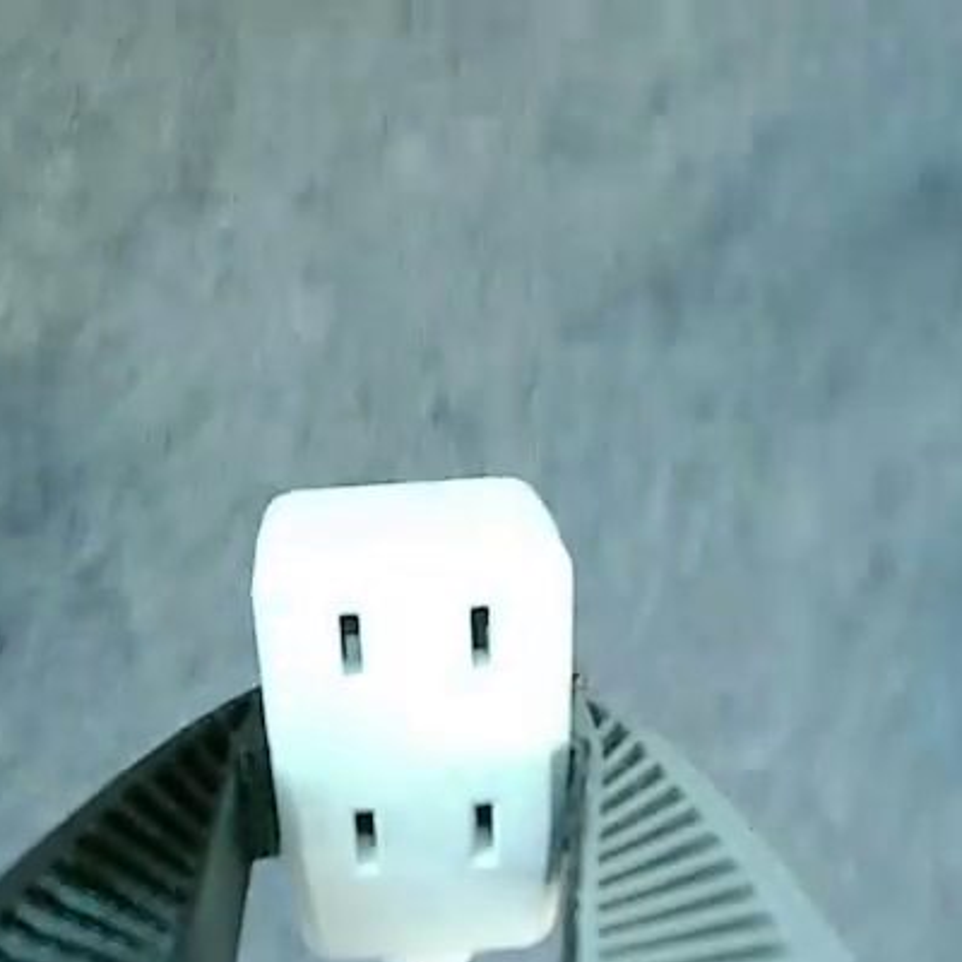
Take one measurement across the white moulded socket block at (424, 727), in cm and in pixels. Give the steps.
Actual size ~ 3.2 cm
Opposite edges: (268, 727), (568, 727)
Size in the image = 568 - 268 = 300 px
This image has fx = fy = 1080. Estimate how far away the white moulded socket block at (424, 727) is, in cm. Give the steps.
Distance from the camera = focal length * actual size / size in the image = 1080 * 3.2 / 300 = 11.5 cm
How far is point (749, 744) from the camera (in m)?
0.239
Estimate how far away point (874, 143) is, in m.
0.210
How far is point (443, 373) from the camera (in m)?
0.228
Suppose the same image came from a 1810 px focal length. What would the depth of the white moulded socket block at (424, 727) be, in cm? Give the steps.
Distance from the camera = focal length * actual size / size in the image = 1810 * 3.2 / 300 = 19.3 cm
